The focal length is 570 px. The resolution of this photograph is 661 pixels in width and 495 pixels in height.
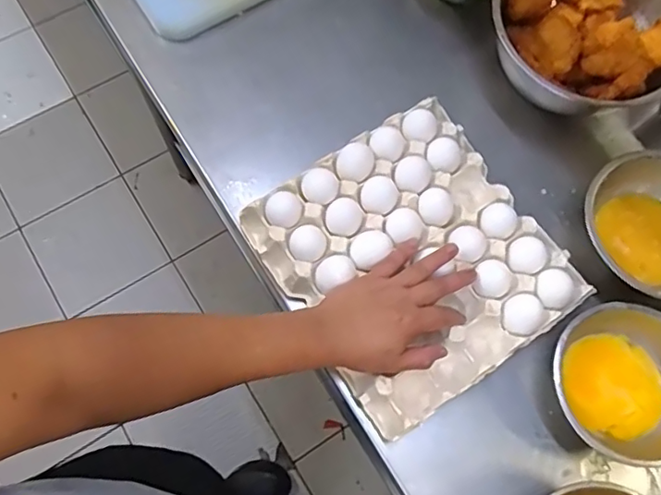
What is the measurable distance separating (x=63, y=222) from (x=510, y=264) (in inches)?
55.96

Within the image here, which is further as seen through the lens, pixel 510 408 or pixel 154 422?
pixel 154 422

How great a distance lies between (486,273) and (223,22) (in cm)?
47.3

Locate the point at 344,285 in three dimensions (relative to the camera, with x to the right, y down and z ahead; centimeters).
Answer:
(1.4, 4.0, 58.4)

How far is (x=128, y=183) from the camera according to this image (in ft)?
5.453

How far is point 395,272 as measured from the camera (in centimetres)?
58.3

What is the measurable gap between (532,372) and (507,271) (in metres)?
0.112

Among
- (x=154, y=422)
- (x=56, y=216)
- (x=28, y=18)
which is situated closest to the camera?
(x=154, y=422)

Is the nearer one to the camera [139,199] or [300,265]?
[300,265]

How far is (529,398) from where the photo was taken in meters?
0.609

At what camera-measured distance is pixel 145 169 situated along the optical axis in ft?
5.481

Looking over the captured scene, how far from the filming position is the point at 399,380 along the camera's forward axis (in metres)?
0.608

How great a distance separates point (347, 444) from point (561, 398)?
0.899m

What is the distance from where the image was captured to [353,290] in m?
0.573

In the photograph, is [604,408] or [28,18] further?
[28,18]

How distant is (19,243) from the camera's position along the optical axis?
1.620m

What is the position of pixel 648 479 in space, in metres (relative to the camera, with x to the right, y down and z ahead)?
(0.332, 0.243, 0.596)

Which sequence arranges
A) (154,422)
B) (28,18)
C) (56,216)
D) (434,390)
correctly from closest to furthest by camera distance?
(434,390)
(154,422)
(56,216)
(28,18)

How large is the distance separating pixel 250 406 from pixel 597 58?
110.3 centimetres

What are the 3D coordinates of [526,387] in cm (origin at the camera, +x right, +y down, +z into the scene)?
(21.0, 15.0, 61.0)

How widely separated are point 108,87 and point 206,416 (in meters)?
1.051

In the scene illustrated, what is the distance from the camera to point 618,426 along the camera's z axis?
0.590m

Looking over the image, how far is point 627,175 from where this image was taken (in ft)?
2.138
